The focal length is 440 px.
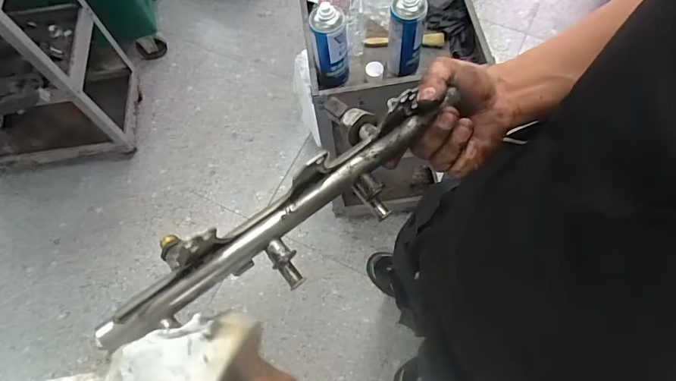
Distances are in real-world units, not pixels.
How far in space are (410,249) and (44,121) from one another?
1475 millimetres

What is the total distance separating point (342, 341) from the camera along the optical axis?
4.556 feet

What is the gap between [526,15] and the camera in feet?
5.720

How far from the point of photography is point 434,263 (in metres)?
0.553

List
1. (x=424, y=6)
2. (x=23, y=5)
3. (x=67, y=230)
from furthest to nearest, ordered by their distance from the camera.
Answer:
(x=67, y=230) > (x=23, y=5) > (x=424, y=6)

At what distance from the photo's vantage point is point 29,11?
4.482 ft

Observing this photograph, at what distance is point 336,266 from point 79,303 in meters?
0.832

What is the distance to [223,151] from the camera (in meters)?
1.681

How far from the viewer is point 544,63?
1.341 ft

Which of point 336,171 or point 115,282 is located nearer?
point 336,171

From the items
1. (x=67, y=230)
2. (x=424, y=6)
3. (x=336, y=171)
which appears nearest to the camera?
(x=336, y=171)

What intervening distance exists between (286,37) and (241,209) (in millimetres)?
804

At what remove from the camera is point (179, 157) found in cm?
168.0

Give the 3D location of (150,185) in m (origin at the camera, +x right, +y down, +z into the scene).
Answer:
(-0.684, -0.018, 1.612)

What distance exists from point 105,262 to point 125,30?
2.852 feet

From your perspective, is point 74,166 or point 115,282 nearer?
point 115,282

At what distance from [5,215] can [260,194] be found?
2.986 feet

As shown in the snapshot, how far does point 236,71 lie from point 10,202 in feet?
3.130

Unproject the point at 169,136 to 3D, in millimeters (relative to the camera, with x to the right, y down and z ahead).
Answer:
(-657, -208, 1724)

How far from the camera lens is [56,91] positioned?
1251 mm

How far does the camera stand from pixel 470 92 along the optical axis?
38.9 centimetres

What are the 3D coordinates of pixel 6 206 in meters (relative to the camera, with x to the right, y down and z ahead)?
(-1.186, 0.056, 1.583)

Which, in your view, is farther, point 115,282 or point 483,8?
point 483,8
